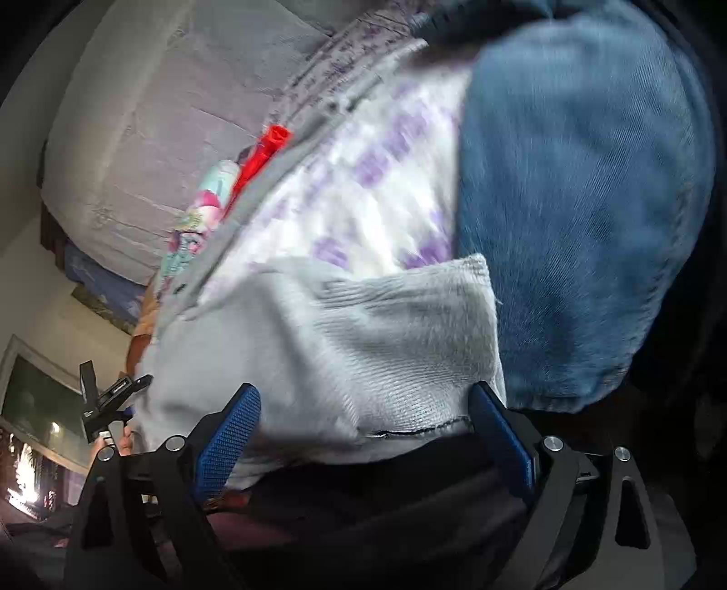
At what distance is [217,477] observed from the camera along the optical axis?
0.223 ft

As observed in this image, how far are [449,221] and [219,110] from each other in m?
1.069

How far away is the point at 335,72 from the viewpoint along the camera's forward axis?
1.828 feet

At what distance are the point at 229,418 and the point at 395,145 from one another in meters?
0.160

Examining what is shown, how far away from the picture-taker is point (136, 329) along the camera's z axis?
800 millimetres

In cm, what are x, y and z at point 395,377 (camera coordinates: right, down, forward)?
(1.2, 2.7, 10.7)

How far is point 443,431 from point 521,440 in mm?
40

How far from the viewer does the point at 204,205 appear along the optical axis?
2.261 ft

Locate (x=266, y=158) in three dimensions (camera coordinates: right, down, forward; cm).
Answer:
(-19.3, -29.6, 46.7)

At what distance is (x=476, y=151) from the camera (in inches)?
3.81

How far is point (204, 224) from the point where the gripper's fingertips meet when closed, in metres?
0.751

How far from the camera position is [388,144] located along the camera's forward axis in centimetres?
15.0

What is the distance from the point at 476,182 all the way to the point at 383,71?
1.207 feet

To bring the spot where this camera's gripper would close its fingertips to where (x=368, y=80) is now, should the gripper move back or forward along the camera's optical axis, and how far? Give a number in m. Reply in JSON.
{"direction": "forward", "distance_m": 0.209}

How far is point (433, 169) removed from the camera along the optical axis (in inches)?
4.54

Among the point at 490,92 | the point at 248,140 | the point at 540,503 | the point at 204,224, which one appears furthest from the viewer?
the point at 248,140

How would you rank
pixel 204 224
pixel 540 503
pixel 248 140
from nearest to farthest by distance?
pixel 540 503, pixel 204 224, pixel 248 140

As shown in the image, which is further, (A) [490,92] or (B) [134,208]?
(B) [134,208]

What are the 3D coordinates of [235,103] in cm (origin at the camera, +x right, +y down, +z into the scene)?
(-45.4, -72.4, 70.8)

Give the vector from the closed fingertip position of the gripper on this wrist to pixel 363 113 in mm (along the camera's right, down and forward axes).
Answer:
(-3, -238, 107)

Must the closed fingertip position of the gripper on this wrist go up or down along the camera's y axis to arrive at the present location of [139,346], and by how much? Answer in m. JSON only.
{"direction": "down", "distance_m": 0.101}

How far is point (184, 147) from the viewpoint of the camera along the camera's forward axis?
78.2 centimetres

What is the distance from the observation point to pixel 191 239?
0.682 meters

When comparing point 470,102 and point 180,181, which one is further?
point 180,181

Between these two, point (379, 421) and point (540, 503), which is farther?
point (379, 421)

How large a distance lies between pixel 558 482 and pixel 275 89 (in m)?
1.060

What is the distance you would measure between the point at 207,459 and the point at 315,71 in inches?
35.82
